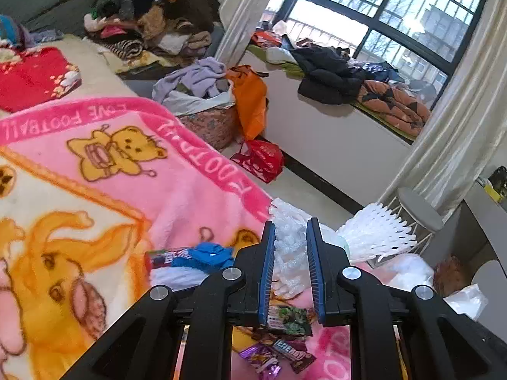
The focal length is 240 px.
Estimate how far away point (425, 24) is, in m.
1.65
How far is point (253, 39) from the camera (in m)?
1.67
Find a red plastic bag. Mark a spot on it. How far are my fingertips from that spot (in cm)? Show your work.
Where the fingertips would meet: pixel (287, 234), depth: about 13.1 cm
Red plastic bag: pixel (261, 158), depth: about 154.4 cm
Ahead = object depth - fingertip depth = 154.4 - 13.1 = 141.3 cm
Right of the fingertips: about -17.5 cm
Down from the fingertips: about -13.1 cm
Straight-line distance = sqrt(ahead^2 + right^2 + down^2) = sqrt(141.3^2 + (-17.5)^2 + (-13.1)^2) = 143.0 cm
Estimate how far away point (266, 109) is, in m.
1.74
